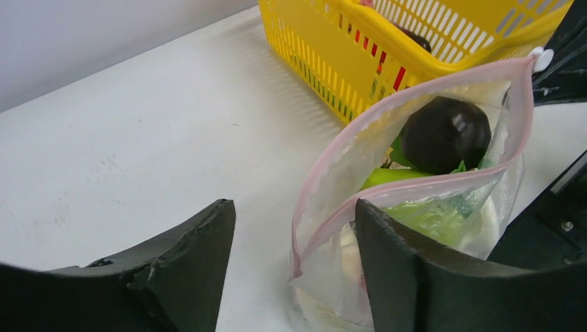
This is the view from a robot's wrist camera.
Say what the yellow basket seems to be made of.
It seems to be made of plastic.
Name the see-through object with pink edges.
An open plastic bag
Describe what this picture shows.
Black gripper fingers are near an open clear bag with pink edges holding green and dark items, on a white surface beside a yellow basket.
Please tell me the depth of the zipper located at x=528, y=104 as seen from the camera. In meters, please.
0.187 m
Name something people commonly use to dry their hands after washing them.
A towel
